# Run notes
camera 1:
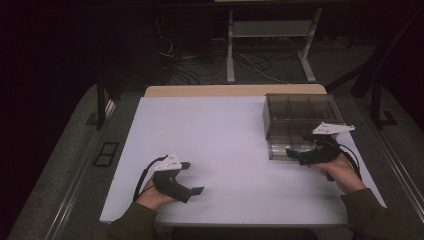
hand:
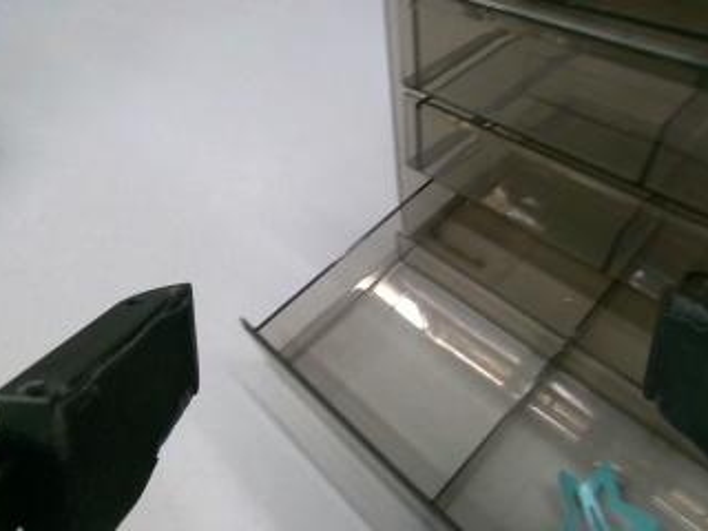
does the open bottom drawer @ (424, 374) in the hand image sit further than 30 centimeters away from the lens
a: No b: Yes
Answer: a
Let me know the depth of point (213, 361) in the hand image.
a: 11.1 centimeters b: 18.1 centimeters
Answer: b
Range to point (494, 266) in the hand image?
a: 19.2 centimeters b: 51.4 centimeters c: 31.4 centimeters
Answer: a
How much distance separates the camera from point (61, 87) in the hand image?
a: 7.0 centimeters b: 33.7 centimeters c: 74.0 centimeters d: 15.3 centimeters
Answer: b
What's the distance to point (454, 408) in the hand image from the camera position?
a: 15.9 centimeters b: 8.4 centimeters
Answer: a
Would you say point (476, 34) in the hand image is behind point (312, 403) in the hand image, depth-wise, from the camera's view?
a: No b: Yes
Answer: a
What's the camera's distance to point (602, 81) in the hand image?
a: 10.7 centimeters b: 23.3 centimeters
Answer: a
